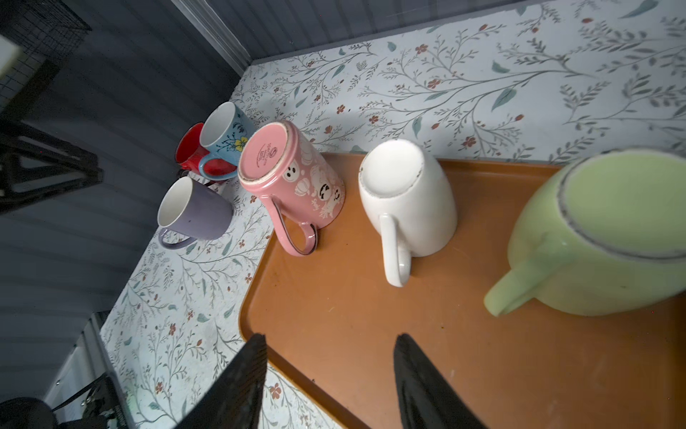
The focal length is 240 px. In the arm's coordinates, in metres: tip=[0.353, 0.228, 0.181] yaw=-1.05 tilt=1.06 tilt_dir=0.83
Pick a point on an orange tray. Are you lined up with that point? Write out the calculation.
Orange tray: pixel (541, 367)
Where the gripper would land, going straight down: (418, 353)
Gap right in the picture: about 0.089 m
Gap up in the picture: about -0.008 m
Picture right, in the arm's axes = (cos(yaw), sin(yaw)) = (cos(-1.05), sin(-1.05)) = (0.498, -0.867)
Picture up, in the arm's axes = (-sin(yaw), cos(yaw)) = (0.867, 0.498)
Move = gap right * picture right + gap up * picture up = 0.089 * (0.498, -0.867) + (-0.008) * (0.867, 0.498) = (0.037, -0.081) m
Target = tip + move = (0.353, 0.228) + (0.037, -0.081) = (0.390, 0.147) m
Length of the move = sqrt(0.037^2 + (-0.081)^2) = 0.089 m
Lined up (within 0.02 m)? 0.089 >= 0.02, so no
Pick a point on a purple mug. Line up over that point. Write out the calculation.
Purple mug: pixel (194, 212)
Where the gripper would land, going straight down: (418, 353)
Gap right in the picture: about -0.299 m
Gap up in the picture: about 0.181 m
Picture right, in the arm's axes = (cos(yaw), sin(yaw)) = (cos(-1.05), sin(-1.05)) = (0.498, -0.867)
Picture up, in the arm's axes = (-sin(yaw), cos(yaw)) = (0.867, 0.498)
Move = gap right * picture right + gap up * picture up = -0.299 * (0.498, -0.867) + 0.181 * (0.867, 0.498) = (0.008, 0.349) m
Target = tip + move = (0.353, 0.228) + (0.008, 0.349) = (0.361, 0.577) m
Length of the move = sqrt(0.008^2 + 0.349^2) = 0.349 m
Lined up before moving (within 0.02 m)? 0.349 >= 0.02, so no
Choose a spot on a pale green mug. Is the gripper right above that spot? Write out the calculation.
Pale green mug: pixel (596, 249)
Where the gripper would land, going straight down: (418, 353)
Gap right in the picture: about 0.110 m
Gap up in the picture: about 0.039 m
Picture right, in the arm's axes = (cos(yaw), sin(yaw)) = (cos(-1.05), sin(-1.05)) = (0.498, -0.867)
Picture up, in the arm's axes = (-sin(yaw), cos(yaw)) = (0.867, 0.498)
Move = gap right * picture right + gap up * picture up = 0.110 * (0.498, -0.867) + 0.039 * (0.867, 0.498) = (0.089, -0.076) m
Target = tip + move = (0.353, 0.228) + (0.089, -0.076) = (0.442, 0.152) m
Length of the move = sqrt(0.089^2 + (-0.076)^2) = 0.117 m
Lined up (within 0.02 m)? 0.117 >= 0.02, so no
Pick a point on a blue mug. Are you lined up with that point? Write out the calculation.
Blue mug: pixel (227, 131)
Where the gripper would land, going straight down: (418, 353)
Gap right in the picture: about -0.213 m
Gap up in the picture: about 0.271 m
Picture right, in the arm's axes = (cos(yaw), sin(yaw)) = (cos(-1.05), sin(-1.05)) = (0.498, -0.867)
Picture up, in the arm's axes = (-sin(yaw), cos(yaw)) = (0.867, 0.498)
Move = gap right * picture right + gap up * picture up = -0.213 * (0.498, -0.867) + 0.271 * (0.867, 0.498) = (0.129, 0.320) m
Target = tip + move = (0.353, 0.228) + (0.129, 0.320) = (0.482, 0.548) m
Length of the move = sqrt(0.129^2 + 0.320^2) = 0.345 m
Lined up (within 0.02 m)? 0.345 >= 0.02, so no
